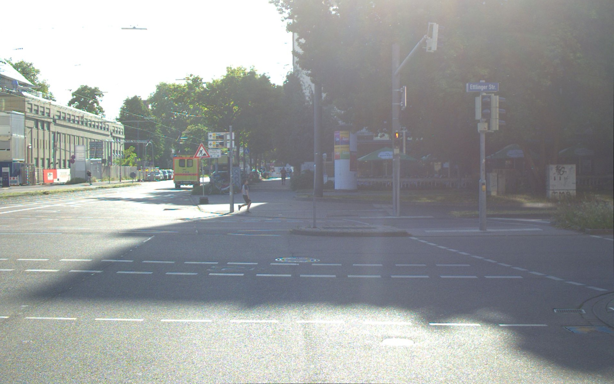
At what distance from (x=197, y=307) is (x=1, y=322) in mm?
2478

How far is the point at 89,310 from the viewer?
12277mm

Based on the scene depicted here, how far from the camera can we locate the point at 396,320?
39.1 ft

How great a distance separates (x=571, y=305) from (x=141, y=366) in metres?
6.40

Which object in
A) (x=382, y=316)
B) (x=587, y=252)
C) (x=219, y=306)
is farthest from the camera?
(x=587, y=252)

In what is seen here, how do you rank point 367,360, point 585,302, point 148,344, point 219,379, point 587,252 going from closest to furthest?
point 219,379 → point 367,360 → point 148,344 → point 585,302 → point 587,252

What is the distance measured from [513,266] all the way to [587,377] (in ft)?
31.5

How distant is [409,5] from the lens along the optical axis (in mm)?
49449

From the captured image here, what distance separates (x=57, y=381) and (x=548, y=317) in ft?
20.4

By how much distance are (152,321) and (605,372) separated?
4.74m

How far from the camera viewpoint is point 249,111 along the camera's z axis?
76.6 metres

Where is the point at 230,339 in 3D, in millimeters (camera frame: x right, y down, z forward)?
(-703, 1419, 10370)

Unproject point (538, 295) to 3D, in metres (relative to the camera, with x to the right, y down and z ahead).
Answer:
(3.05, 1.40, 14.35)

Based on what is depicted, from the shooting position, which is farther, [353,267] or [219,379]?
[353,267]

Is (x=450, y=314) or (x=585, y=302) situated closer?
(x=450, y=314)

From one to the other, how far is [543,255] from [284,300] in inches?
311

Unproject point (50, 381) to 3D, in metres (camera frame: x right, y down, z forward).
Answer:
(-1.89, 1.43, 8.14)

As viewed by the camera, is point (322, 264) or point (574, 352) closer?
point (574, 352)

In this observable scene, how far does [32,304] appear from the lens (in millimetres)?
12649

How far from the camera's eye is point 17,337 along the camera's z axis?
10142mm

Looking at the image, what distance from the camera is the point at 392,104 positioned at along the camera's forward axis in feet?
148

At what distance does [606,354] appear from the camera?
9880mm

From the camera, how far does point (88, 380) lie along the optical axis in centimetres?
821
